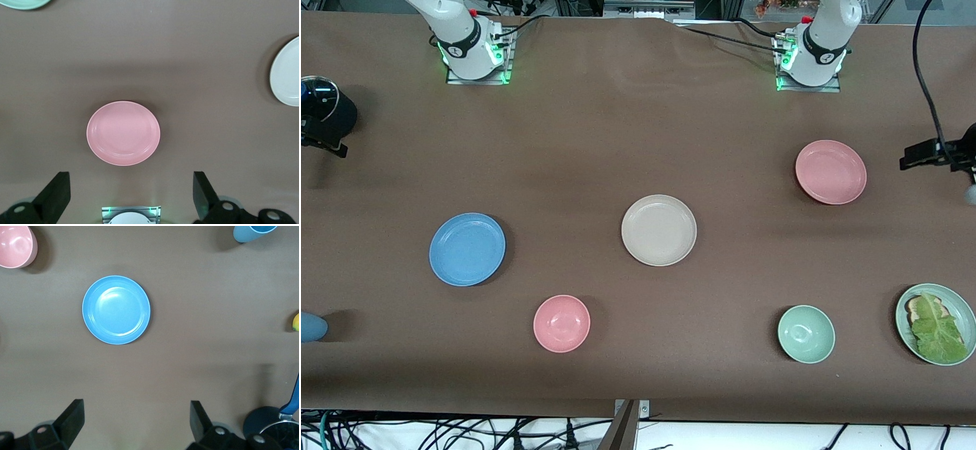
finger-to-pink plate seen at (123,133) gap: 429 mm
